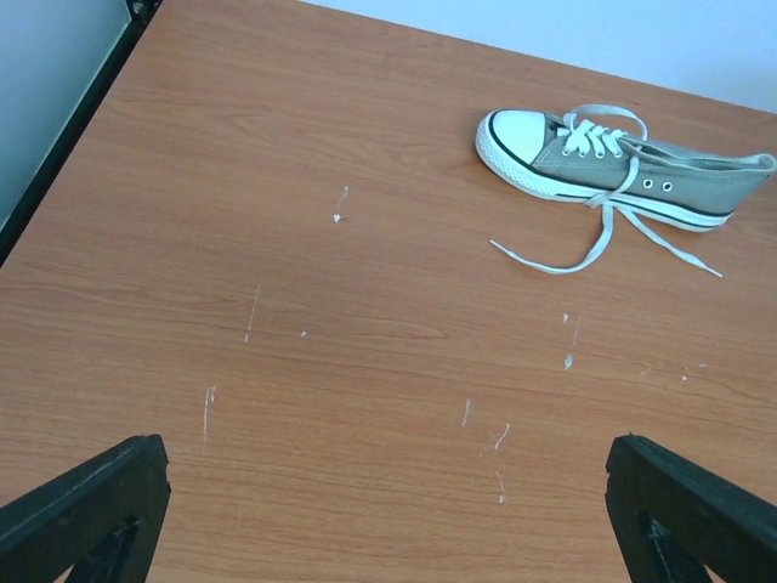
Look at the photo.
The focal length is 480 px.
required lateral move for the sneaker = right
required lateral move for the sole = right
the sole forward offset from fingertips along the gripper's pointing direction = 36 cm
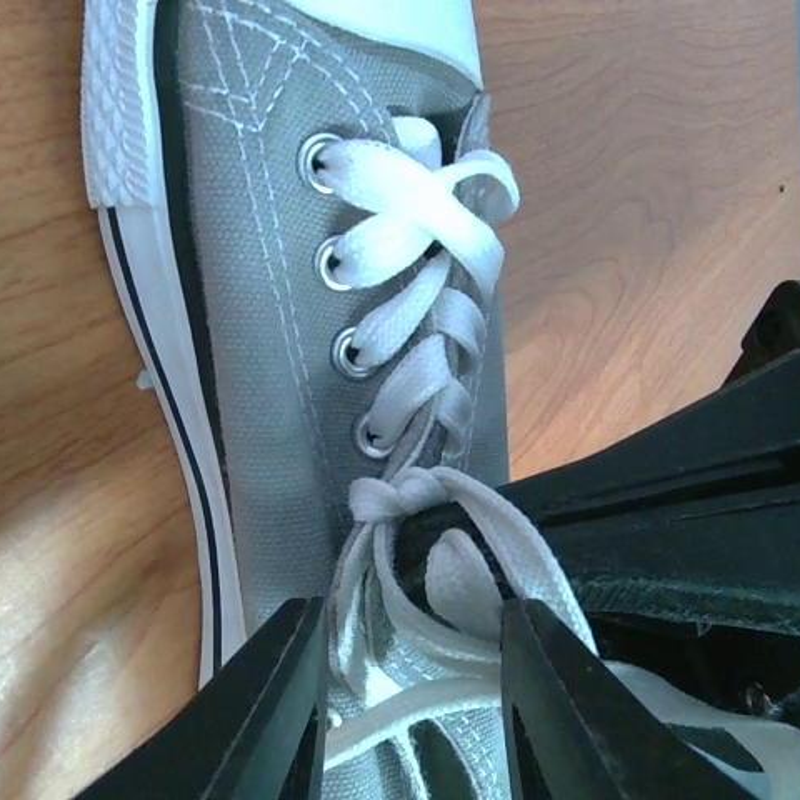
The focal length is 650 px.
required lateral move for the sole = left
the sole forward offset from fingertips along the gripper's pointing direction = 4 cm
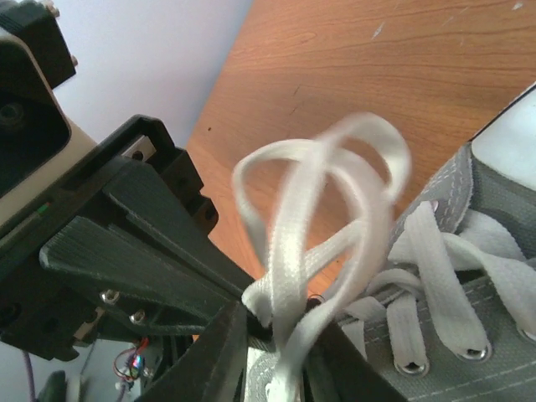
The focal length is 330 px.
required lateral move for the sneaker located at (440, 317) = right
